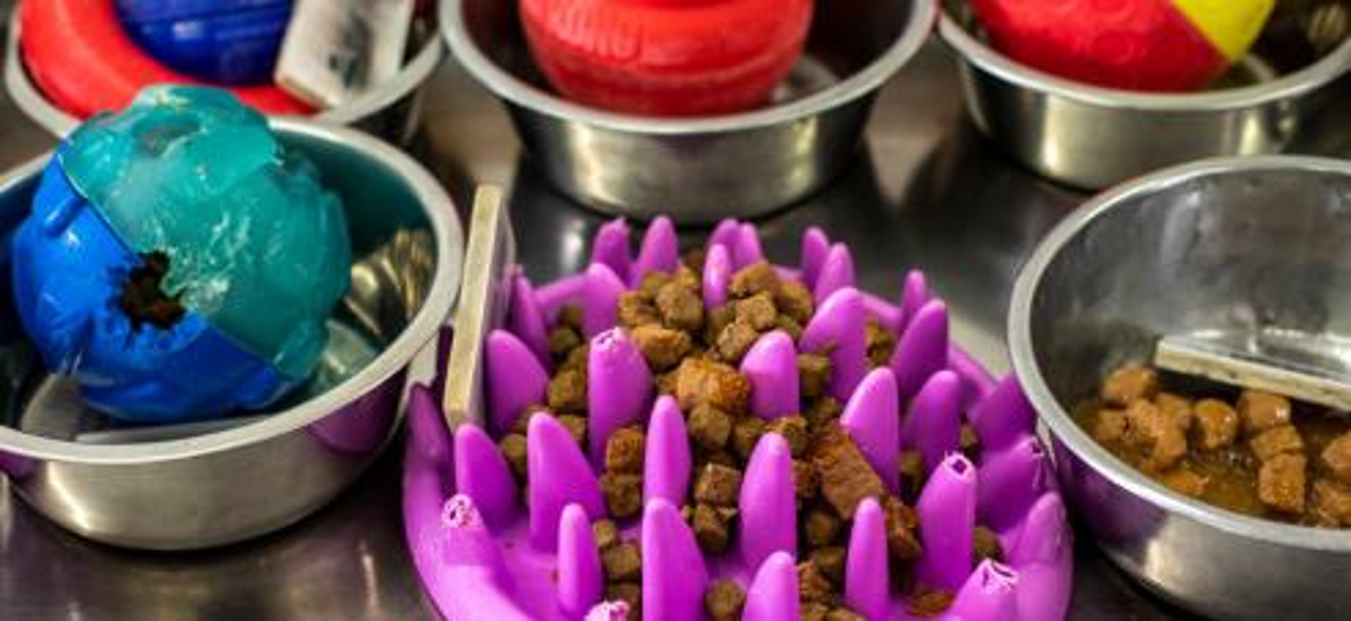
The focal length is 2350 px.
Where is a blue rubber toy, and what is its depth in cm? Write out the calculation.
Pixel: (207, 248)
Edge pixels: (70, 138), (297, 386)
Apparent size = √((297 - 70)² + (386 - 138)²) = 336 px
True size ≈ 11.9 cm
Depth = focal length × true size / apparent size = 2350 × 11.9 / 336 = 83.2 cm
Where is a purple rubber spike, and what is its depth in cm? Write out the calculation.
Pixel: (948, 526)
Edge pixels: (943, 589), (954, 454)
Apparent size = √((954 - 943)² + (589 - 454)²) = 135 px
True size ≈ 4.5 cm
Depth = focal length × true size / apparent size = 2350 × 4.5 / 135 = 78.3 cm
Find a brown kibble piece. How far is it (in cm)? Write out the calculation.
Pixel: (844, 471)
Edge pixels: (825, 430), (858, 504)
Apparent size = √((858 - 825)² + (504 - 430)²) = 81 px
True size ≈ 2.7 cm
Depth = focal length × true size / apparent size = 2350 × 2.7 / 81 = 78.3 cm
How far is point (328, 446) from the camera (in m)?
0.818
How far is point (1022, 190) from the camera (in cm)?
99.8
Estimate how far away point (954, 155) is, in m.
1.028
